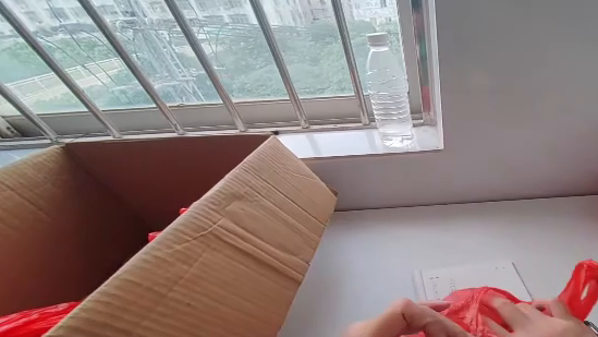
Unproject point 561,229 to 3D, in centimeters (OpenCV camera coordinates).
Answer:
(44.2, 13.0, 48.2)

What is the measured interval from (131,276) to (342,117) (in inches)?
26.82

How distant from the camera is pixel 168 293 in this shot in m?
0.310

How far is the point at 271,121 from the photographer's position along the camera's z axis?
85.7 centimetres

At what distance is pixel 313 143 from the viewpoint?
83.2cm

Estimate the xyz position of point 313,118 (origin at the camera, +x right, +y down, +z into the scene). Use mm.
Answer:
(40, -151, 890)

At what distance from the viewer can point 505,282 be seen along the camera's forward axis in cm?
40.9

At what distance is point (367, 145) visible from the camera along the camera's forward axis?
30.93 inches

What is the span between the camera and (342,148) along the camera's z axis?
0.811m

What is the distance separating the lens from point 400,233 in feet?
1.924

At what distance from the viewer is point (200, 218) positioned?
1.252ft

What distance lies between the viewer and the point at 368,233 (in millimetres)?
612

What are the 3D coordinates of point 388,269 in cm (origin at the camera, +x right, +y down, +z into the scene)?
(12.7, 20.4, 50.8)
